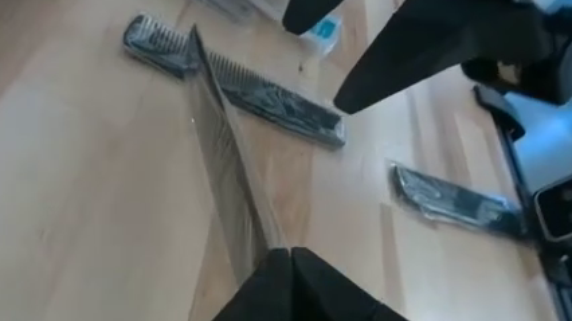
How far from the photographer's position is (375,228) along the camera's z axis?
0.226m

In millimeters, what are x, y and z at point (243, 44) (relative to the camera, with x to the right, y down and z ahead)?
(-25, -66, 255)

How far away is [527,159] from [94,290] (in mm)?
384

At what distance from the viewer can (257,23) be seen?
276 mm

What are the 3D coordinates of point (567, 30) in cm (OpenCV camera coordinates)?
(11.5, -5.3, 18.9)

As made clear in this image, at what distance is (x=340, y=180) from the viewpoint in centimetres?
23.3

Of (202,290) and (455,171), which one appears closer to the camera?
(202,290)

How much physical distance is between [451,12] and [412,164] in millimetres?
121

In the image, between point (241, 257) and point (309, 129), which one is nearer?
point (241, 257)

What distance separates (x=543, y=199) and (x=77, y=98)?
30.9 centimetres

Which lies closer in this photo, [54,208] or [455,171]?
[54,208]

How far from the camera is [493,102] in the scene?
0.406m

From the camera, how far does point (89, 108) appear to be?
0.171 meters

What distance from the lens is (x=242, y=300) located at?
73 mm

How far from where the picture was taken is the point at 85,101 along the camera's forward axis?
171mm

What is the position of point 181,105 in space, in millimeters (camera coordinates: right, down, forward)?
(-48, -25, 200)

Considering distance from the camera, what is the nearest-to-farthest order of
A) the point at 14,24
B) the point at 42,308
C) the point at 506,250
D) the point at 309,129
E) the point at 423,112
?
the point at 42,308 < the point at 14,24 < the point at 309,129 < the point at 506,250 < the point at 423,112

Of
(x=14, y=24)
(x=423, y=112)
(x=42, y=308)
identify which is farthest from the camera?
(x=423, y=112)

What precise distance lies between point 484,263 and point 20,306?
24.4 centimetres

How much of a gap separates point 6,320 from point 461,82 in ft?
1.308

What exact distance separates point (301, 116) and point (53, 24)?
5.08 inches

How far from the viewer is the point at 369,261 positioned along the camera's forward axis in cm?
21.0

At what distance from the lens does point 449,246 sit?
0.834ft
